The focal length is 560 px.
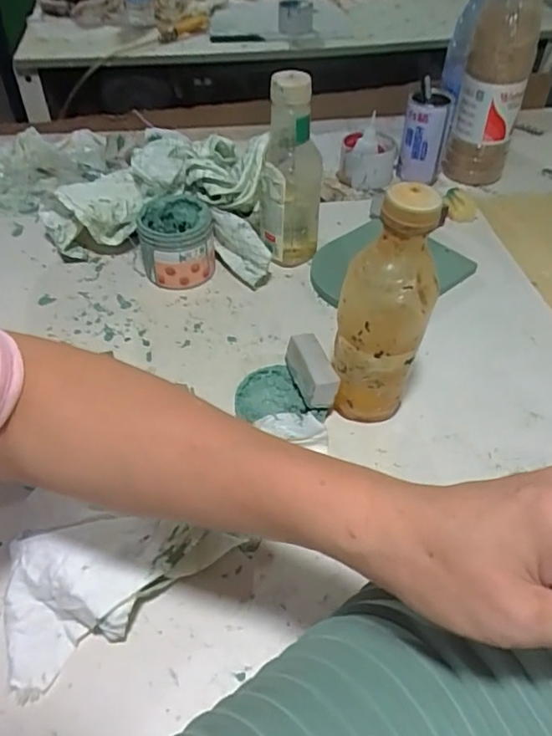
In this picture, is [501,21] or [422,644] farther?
[501,21]

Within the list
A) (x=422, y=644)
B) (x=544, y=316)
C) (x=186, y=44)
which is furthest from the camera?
(x=186, y=44)

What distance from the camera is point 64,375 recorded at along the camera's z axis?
0.29 m

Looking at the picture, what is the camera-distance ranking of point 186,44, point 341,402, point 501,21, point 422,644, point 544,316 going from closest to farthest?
1. point 422,644
2. point 341,402
3. point 544,316
4. point 501,21
5. point 186,44

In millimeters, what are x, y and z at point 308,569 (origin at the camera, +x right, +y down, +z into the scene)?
(24, 148, 408)

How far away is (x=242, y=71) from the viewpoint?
124.2cm

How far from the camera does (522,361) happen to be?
552 millimetres

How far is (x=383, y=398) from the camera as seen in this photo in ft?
1.56

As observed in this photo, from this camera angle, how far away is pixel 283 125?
0.59 meters

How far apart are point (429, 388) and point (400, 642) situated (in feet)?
1.04

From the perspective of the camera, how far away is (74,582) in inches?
14.38

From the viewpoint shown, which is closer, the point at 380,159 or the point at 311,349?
the point at 311,349

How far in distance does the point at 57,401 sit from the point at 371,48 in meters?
1.20

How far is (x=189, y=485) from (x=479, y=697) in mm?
157

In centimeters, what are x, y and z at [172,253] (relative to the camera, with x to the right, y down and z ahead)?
(-11.1, -12.4, 60.2)

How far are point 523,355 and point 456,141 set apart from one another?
417 millimetres

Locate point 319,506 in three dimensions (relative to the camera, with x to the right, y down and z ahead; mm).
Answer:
(18, 59, 239)

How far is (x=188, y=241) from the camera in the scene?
59.9 centimetres

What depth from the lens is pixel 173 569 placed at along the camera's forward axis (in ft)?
1.28

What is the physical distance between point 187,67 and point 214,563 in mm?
1139

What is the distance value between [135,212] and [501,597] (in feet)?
1.90

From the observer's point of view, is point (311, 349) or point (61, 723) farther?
point (311, 349)

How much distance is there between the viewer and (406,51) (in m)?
1.26
